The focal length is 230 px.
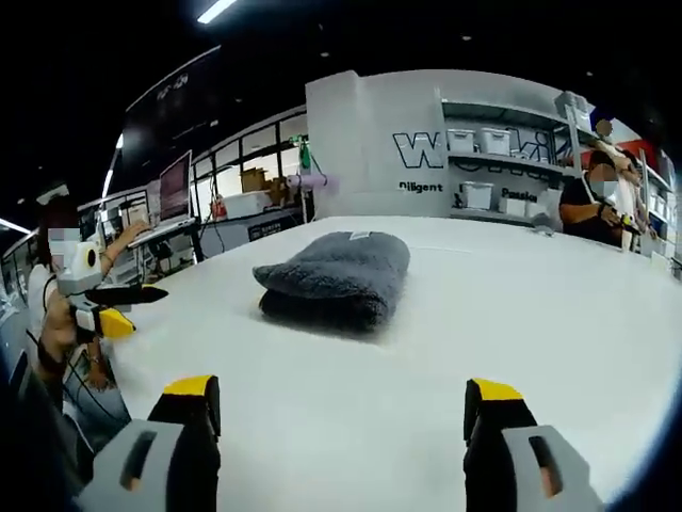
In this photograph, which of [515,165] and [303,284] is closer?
[303,284]

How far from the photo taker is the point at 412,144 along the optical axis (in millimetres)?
2426

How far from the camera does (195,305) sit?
1.051 feet

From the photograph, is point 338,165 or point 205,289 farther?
point 338,165

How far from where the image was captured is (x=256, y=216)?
2128mm

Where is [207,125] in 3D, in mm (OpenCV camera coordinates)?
(-435, -476, 498)

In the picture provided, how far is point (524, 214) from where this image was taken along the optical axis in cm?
172.9

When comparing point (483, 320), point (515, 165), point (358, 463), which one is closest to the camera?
point (358, 463)

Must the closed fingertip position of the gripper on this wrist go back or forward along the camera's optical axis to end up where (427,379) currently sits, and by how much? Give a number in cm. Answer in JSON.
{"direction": "forward", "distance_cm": 3.6}

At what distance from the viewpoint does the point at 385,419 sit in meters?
0.133

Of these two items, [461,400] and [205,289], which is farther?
[205,289]

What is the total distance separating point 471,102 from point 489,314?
8.012 feet

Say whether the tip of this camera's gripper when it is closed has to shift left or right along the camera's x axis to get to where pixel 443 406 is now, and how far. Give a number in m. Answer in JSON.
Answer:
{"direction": "right", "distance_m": 0.064}

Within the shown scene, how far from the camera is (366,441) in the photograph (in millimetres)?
118

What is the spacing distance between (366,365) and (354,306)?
70mm

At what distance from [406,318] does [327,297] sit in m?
0.096

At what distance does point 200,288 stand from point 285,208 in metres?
2.313

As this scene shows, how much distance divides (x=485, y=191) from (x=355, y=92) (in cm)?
201.0

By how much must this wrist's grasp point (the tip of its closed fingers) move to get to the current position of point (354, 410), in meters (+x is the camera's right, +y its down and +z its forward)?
(-0.003, 0.045, 0.017)

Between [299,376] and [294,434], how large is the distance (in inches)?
2.41

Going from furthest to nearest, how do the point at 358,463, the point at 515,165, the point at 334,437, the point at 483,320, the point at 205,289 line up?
the point at 515,165 → the point at 205,289 → the point at 483,320 → the point at 334,437 → the point at 358,463

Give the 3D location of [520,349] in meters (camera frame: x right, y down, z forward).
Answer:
(0.182, 0.077, 0.168)

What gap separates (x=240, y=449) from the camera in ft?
0.351

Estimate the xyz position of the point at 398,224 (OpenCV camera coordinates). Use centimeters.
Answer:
(22.1, -20.1, 87.6)

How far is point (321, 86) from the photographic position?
7.354ft

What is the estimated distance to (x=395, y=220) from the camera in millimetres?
994

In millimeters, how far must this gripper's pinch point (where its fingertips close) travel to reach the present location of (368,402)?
49
